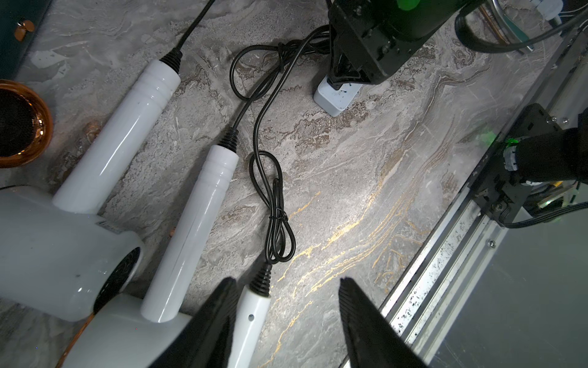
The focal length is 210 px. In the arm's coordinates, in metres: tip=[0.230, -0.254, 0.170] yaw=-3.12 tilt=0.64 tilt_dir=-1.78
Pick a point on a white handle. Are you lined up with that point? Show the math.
White handle: pixel (168, 288)
Spot straight below the gripper: (268, 240)
Error right in the image ~ -0.096 m
Error up in the image ~ -0.035 m
Image right, in the arm's axes = (cos(yaw), sin(yaw)) = (cos(-3.12), sin(-3.12)) = (-1.000, -0.022)
Image up, in the arm's axes = (-sin(yaw), cos(yaw)) = (0.022, -1.000)
Move = error right * image right + error up * image up = -0.096 * (-1.000, -0.022) + (-0.035) * (0.022, -1.000) = (0.095, 0.037) m
Target = tip + move = (0.230, -0.254) + (0.095, 0.037) = (0.325, -0.217) m
Length of the move = sqrt(0.095**2 + 0.037**2) = 0.102 m
Lined up (within 0.02 m)? 0.102 >= 0.02, so no
